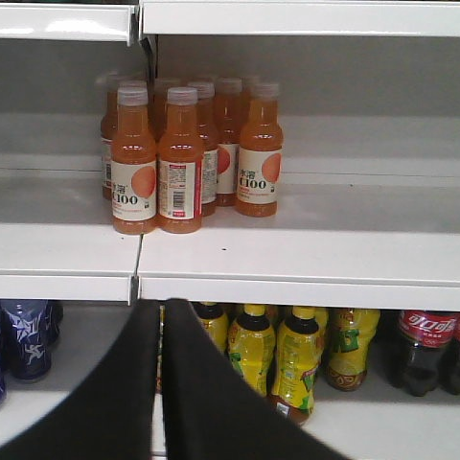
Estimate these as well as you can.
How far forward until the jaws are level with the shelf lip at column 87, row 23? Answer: 38.3 centimeters
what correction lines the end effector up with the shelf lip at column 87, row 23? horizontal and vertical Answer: left 6.5 centimeters and up 7.8 centimeters
